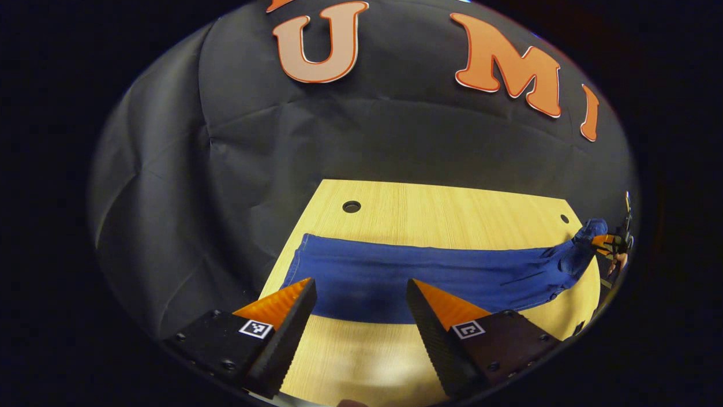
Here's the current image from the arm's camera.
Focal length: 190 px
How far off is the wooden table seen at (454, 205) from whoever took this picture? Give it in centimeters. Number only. 56.1
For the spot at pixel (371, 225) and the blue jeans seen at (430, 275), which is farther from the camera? spot at pixel (371, 225)
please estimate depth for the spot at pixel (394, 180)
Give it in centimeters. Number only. 64.6
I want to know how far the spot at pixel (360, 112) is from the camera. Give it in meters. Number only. 0.458
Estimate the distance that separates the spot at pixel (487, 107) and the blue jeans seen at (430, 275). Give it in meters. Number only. 0.499
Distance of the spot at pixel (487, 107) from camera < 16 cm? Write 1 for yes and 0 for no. 0
